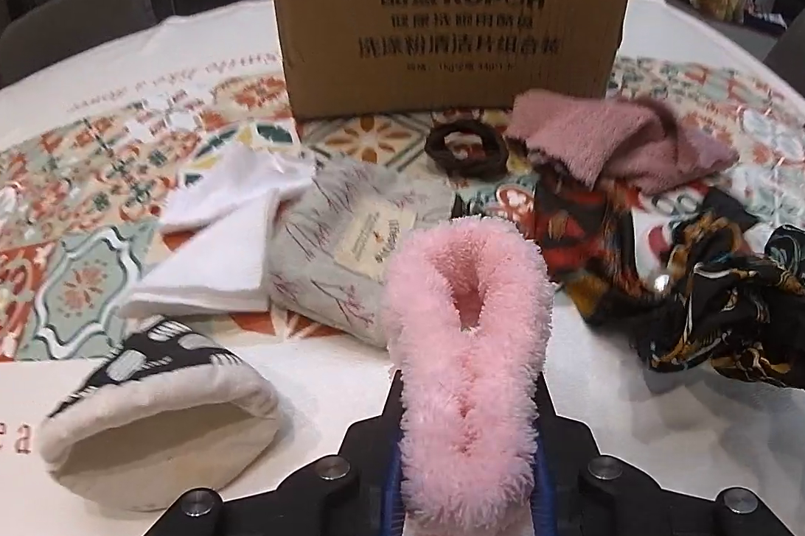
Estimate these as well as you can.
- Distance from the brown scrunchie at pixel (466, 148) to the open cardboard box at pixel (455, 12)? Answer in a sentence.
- The 3D distance between the open cardboard box at pixel (455, 12) and the brown scrunchie at pixel (466, 148) comes to 9.0 cm.
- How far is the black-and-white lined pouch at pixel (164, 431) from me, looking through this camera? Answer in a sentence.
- The black-and-white lined pouch at pixel (164, 431) has a depth from the camera of 12.9 cm.
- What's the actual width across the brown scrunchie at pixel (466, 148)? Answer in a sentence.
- The true width of the brown scrunchie at pixel (466, 148) is 5.1 cm.
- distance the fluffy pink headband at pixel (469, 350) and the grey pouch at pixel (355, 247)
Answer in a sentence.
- Measured point to point, the fluffy pink headband at pixel (469, 350) and the grey pouch at pixel (355, 247) are 11.3 cm apart.
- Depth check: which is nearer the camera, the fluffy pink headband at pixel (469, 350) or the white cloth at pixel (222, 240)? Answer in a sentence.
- Of the white cloth at pixel (222, 240) and the fluffy pink headband at pixel (469, 350), the one nearer the lens is the fluffy pink headband.
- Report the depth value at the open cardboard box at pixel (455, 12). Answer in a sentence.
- The depth of the open cardboard box at pixel (455, 12) is 25.1 cm.
